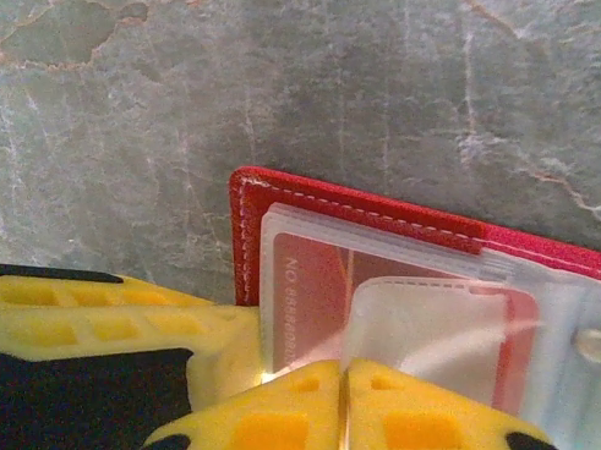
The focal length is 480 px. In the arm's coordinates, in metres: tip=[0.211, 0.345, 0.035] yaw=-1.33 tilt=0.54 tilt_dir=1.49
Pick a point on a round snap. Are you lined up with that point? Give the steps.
Round snap: pixel (595, 344)
Going straight down, the gripper lands at: (371, 352)
Offset right in the image ~ 0.042 m
Offset up in the image ~ 0.012 m
Image right, in the arm's axes = (cos(yaw), sin(yaw)) = (cos(-1.33), sin(-1.33)) = (0.238, -0.971)
Image up, in the arm's axes = (-sin(yaw), cos(yaw)) = (0.971, 0.238)
Move = offset right * image right + offset up * image up = 0.042 * (0.238, -0.971) + 0.012 * (0.971, 0.238) = (0.022, -0.038) m
New position = tip + move = (0.211, 0.345) + (0.022, -0.038) = (0.233, 0.307) m
Length of the move = sqrt(0.022**2 + (-0.038)**2) = 0.044 m
Lined up (within 0.02 m)? 0.044 >= 0.02, so no
